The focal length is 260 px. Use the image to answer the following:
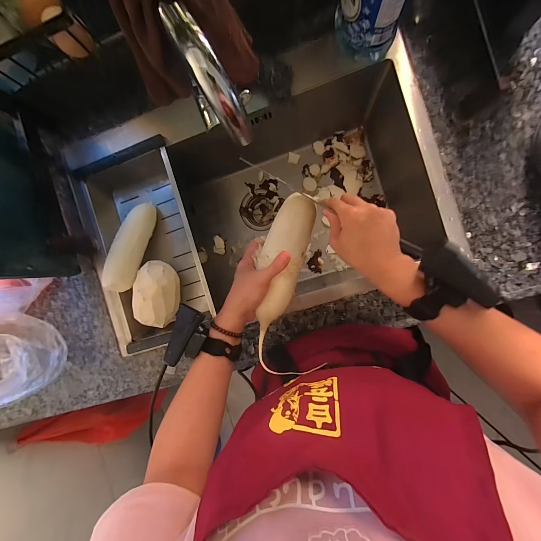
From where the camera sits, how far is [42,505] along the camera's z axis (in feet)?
2.505

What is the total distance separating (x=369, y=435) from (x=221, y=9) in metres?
0.340

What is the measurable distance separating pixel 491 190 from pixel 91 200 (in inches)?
28.96

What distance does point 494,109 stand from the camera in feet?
1.373

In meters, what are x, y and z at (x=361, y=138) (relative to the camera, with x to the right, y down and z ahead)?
(0.220, -0.321, 0.629)

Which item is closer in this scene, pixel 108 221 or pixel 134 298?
pixel 134 298

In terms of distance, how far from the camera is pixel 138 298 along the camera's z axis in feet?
1.615

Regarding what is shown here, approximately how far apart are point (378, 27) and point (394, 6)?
0.103 ft

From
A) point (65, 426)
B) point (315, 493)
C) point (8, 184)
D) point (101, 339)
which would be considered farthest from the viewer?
point (65, 426)

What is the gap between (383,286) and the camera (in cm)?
31.0

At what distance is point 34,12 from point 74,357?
55.3 cm

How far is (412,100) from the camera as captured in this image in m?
0.436

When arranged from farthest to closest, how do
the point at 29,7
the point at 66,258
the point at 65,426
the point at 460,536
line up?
the point at 65,426
the point at 66,258
the point at 29,7
the point at 460,536

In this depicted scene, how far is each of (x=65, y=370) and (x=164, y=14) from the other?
2.134 ft

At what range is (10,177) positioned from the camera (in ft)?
1.345

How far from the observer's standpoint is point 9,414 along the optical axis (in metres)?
0.564

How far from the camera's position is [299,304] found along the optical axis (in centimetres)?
67.8

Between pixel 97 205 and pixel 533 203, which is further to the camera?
pixel 97 205

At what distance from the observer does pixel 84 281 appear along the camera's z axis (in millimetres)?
531

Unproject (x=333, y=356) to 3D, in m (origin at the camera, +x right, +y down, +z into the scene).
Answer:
(0.087, 0.118, 0.356)

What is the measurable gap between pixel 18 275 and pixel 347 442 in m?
0.501

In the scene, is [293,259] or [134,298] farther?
[134,298]

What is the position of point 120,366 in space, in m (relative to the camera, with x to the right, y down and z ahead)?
(-0.306, 0.196, 0.529)
